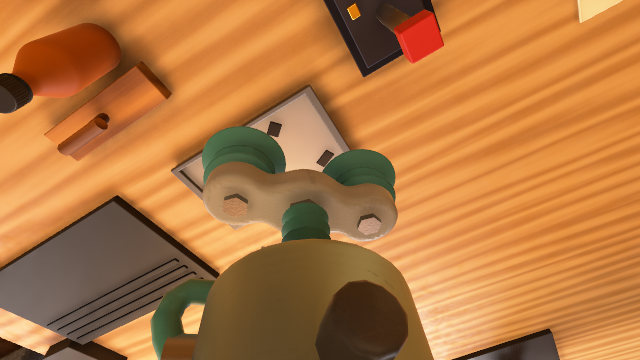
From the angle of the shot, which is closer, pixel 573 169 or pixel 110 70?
pixel 110 70

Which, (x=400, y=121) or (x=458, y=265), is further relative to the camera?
(x=458, y=265)

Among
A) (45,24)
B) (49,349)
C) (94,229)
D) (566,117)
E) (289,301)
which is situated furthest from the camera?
(49,349)

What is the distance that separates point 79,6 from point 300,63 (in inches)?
11.11

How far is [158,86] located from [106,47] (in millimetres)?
72

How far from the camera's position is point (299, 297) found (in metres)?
0.057

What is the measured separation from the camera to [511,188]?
62.4cm

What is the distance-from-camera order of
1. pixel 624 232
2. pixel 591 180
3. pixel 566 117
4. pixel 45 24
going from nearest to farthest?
1. pixel 45 24
2. pixel 566 117
3. pixel 591 180
4. pixel 624 232

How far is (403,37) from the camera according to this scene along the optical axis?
264mm

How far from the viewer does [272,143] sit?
123 millimetres

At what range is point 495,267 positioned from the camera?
76.7cm

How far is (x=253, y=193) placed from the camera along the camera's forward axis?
0.107 metres

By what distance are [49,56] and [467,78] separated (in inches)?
20.64

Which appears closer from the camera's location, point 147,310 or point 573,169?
point 573,169

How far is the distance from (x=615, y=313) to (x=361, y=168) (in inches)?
48.64

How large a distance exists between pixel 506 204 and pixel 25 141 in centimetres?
85.5

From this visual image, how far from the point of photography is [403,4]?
14.87 inches

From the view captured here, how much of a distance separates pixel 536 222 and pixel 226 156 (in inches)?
30.13

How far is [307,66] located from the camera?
0.461 metres

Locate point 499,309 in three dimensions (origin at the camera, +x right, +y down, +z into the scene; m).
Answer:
(0.492, 0.355, 0.879)

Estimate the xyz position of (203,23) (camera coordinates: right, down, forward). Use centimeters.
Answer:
(-15.3, -20.5, 42.0)

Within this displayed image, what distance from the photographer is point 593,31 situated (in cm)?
46.0

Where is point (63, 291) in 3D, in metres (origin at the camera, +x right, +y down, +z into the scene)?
(-0.546, 0.238, 0.683)
